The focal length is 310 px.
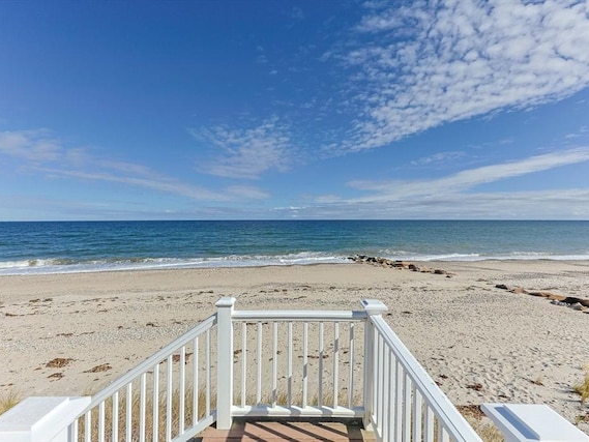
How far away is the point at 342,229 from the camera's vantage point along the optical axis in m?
59.0

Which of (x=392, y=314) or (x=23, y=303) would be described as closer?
(x=392, y=314)

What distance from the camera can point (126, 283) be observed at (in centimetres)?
1319

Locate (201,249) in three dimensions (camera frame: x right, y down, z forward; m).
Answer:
(-7.95, 2.52, 26.78)

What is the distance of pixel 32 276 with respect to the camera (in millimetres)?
15056

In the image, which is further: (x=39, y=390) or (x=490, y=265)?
(x=490, y=265)

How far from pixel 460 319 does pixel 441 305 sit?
131 centimetres

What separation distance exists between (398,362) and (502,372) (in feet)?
14.5

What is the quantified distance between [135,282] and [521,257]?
25.7 metres

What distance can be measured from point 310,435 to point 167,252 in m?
24.5

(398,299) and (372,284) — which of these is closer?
(398,299)

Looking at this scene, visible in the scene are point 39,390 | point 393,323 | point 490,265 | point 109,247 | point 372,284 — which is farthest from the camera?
point 109,247

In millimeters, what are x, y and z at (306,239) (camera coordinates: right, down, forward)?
(1457, 2237, 36561)

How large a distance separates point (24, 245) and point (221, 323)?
117 ft

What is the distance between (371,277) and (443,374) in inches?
358

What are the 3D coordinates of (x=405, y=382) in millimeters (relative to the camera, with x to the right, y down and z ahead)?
(670, 979, 1895)

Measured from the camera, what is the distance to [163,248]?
27.0m

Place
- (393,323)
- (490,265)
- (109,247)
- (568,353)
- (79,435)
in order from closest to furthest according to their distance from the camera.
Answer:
(79,435), (568,353), (393,323), (490,265), (109,247)

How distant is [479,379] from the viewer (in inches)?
194

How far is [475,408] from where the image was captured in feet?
13.4

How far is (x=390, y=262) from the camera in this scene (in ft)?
63.3

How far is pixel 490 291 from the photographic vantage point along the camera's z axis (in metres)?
11.1

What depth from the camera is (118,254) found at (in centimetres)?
2373
